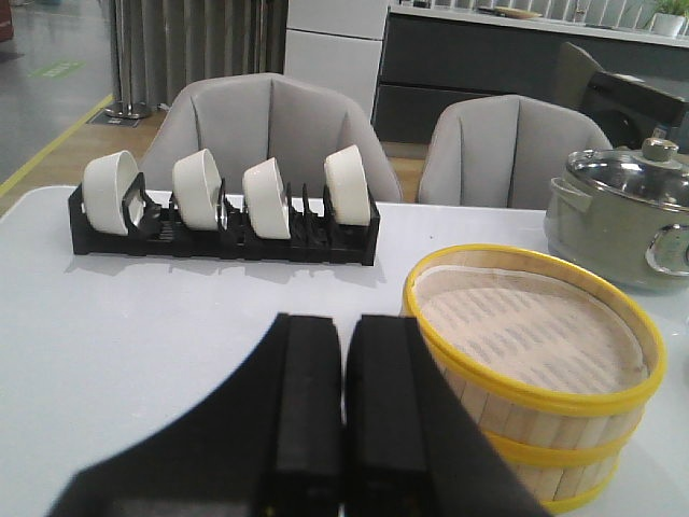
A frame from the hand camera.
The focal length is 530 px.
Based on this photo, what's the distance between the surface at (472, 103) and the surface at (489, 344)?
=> Roughly 31 in in a straight line.
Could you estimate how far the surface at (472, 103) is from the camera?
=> It's roughly 45 in from the lens.
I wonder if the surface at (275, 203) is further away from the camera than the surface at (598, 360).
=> Yes
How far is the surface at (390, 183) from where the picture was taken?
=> Depth: 39 in.
